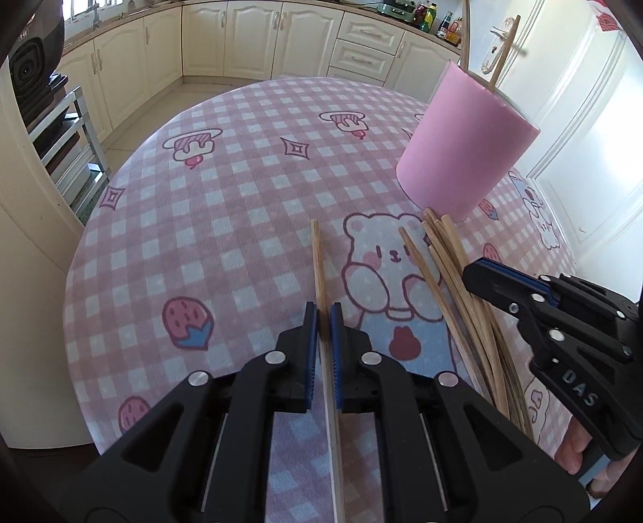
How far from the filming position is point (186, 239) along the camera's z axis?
13.2 centimetres

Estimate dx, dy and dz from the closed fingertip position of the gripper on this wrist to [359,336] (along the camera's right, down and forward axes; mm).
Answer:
(15, 1, -34)

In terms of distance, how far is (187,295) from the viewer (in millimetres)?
116

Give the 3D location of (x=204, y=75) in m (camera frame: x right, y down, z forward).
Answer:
(-0.963, -1.389, 1.476)

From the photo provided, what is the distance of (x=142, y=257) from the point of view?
0.390ft

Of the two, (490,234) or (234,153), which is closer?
(234,153)

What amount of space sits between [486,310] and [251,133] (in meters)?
0.227

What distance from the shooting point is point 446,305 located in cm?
14.5

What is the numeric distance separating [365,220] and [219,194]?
10.0 centimetres

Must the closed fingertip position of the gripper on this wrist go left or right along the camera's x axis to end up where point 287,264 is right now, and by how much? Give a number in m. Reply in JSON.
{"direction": "left", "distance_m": 0.020}

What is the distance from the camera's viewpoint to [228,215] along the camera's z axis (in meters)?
0.147

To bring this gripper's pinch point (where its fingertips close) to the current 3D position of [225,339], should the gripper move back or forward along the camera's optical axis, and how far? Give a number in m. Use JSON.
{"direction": "back", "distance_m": 0.020}

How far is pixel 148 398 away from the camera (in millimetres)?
83

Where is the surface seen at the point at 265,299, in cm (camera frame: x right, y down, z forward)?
(-3.0, 2.7, 12.6)

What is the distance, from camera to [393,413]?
5.4 cm

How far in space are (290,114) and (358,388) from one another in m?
0.236

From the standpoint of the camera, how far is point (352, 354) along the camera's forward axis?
83 millimetres

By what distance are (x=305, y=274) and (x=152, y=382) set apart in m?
0.105

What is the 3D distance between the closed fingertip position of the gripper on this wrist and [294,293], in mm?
18

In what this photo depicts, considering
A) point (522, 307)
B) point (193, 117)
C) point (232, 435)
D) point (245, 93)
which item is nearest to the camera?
point (232, 435)

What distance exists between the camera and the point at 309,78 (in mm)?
281

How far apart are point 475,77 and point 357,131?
12.9 cm

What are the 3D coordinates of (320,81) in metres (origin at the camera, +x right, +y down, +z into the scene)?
(-0.004, -0.221, 0.278)

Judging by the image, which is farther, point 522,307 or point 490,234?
point 490,234

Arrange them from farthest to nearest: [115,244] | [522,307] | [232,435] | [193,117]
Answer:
1. [193,117]
2. [115,244]
3. [522,307]
4. [232,435]

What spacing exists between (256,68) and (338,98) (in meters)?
1.726
